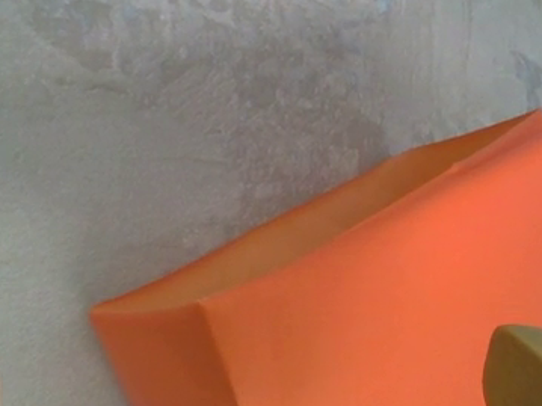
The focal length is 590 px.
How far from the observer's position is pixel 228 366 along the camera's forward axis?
0.12m

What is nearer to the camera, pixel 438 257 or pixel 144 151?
pixel 438 257

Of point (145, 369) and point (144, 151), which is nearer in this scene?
point (145, 369)

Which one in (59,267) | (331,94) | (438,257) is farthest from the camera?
(331,94)

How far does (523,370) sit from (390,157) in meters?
0.17

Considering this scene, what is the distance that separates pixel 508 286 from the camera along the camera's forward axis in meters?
0.16

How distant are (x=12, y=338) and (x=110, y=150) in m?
0.06

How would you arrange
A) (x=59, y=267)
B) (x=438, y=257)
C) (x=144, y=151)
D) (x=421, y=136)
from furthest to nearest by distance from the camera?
(x=421, y=136) → (x=144, y=151) → (x=59, y=267) → (x=438, y=257)

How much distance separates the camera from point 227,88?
8.50 inches

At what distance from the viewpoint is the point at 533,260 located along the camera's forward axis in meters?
0.17

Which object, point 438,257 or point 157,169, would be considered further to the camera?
point 157,169

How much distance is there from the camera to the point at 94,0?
7.52 inches

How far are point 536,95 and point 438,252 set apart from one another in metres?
0.22

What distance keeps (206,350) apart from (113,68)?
0.355 feet

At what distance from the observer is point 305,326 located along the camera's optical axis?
12.9cm

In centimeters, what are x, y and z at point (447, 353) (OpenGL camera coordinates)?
(4.3, -3.6, -15.0)

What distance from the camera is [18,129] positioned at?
0.17 meters

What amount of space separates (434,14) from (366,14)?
0.160 feet

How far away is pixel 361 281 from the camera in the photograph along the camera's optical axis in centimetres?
13.8

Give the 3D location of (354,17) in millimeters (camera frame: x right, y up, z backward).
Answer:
(38, 84, -262)

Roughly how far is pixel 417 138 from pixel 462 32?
3.01 inches

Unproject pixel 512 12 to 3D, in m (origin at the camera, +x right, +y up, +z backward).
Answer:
(0.138, 0.109, -0.336)

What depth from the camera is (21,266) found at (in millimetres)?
166
